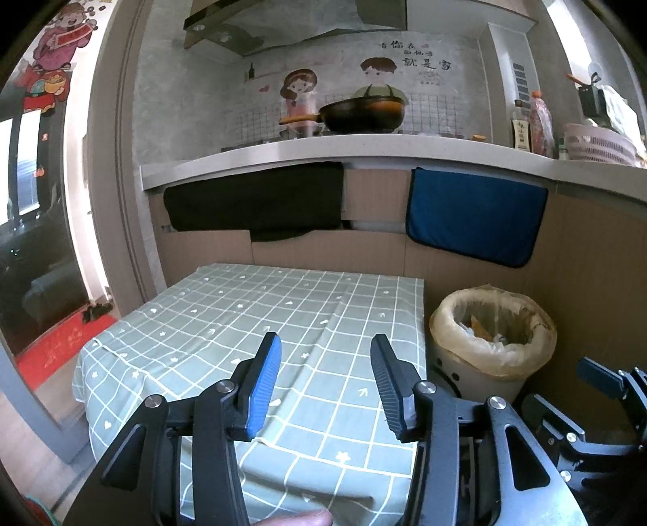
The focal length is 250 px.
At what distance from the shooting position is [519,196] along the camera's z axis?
0.445 m

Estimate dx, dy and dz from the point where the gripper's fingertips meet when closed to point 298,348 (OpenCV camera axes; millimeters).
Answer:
(-40, 82, 241)

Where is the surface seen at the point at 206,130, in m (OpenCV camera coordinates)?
(-0.603, -0.725, 1.014)

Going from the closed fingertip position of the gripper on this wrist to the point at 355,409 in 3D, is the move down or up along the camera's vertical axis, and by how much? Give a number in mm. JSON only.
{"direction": "down", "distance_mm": 124}

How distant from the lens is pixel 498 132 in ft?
2.420

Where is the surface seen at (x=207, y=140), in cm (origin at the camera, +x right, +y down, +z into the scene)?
(-59.7, -67.6, 103.8)

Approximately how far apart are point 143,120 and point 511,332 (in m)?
1.365

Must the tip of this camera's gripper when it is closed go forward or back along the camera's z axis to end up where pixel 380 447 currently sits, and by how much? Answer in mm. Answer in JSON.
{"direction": "forward", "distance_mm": 74}

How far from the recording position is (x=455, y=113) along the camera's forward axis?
2.714 ft

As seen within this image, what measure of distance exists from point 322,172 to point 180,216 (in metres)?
0.530

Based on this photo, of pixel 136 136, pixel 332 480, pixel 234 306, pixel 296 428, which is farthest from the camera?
pixel 136 136

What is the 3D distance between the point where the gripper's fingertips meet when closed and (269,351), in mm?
39

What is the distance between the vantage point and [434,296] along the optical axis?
0.616m

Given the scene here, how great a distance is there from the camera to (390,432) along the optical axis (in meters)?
0.222

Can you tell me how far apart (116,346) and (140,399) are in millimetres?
168

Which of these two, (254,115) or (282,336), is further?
(254,115)

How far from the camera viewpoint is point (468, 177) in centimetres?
47.8

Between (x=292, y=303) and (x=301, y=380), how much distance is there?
0.719 ft

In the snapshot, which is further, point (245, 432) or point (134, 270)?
point (134, 270)

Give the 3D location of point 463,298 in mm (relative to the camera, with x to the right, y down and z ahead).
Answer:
(291, 54, 460)

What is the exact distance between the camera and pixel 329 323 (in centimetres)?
43.4

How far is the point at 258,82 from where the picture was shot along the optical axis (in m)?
1.000

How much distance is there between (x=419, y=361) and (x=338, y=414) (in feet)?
0.512

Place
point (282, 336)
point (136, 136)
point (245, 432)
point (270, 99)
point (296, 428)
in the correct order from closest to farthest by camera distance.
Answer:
point (245, 432)
point (296, 428)
point (282, 336)
point (136, 136)
point (270, 99)

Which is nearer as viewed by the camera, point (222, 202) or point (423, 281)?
point (423, 281)

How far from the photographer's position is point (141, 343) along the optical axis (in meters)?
0.350

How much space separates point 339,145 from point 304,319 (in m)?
0.391
